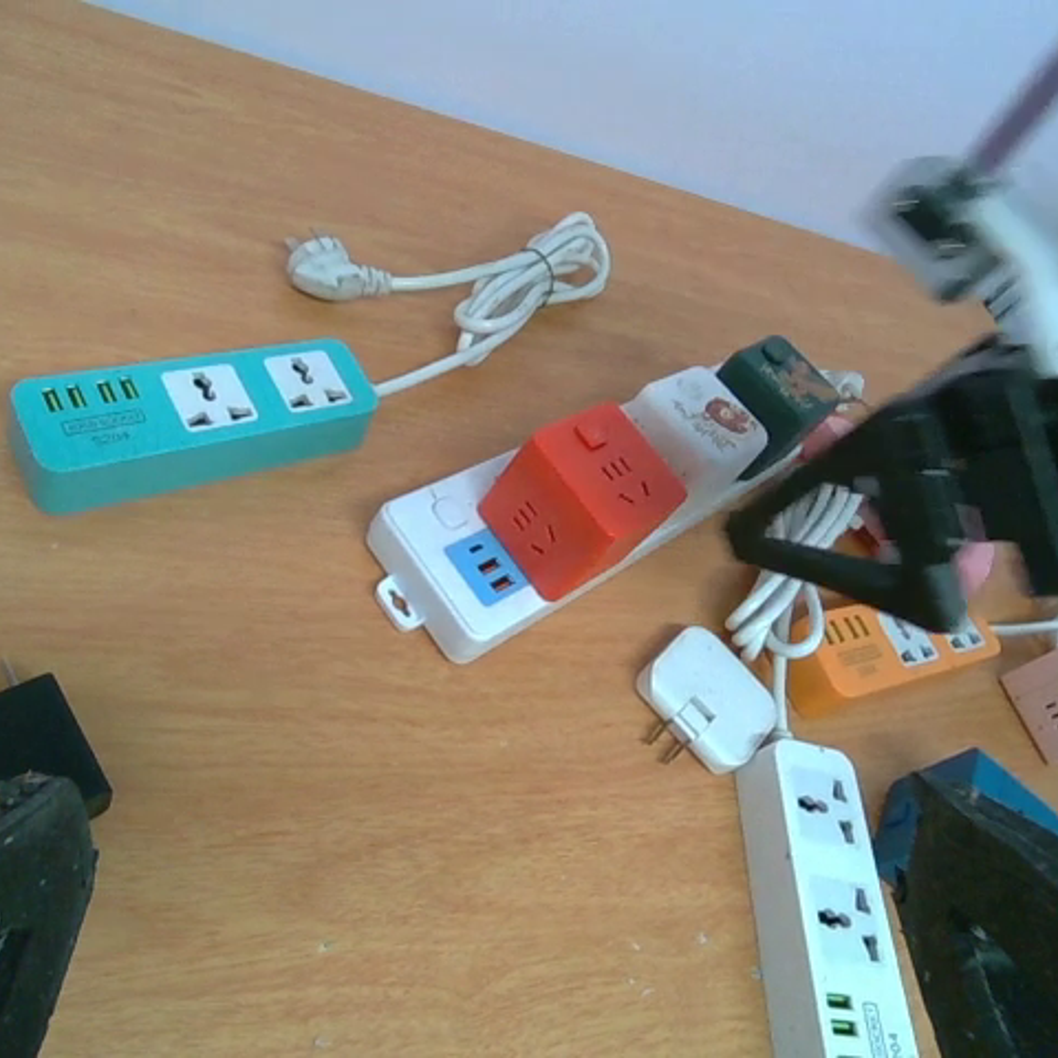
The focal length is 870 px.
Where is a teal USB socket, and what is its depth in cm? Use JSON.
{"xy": [106, 435], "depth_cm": 35.2}
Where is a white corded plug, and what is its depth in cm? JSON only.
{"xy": [704, 695], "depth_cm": 42.4}
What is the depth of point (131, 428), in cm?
35.8
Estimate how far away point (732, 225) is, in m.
0.76
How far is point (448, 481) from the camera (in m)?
0.41
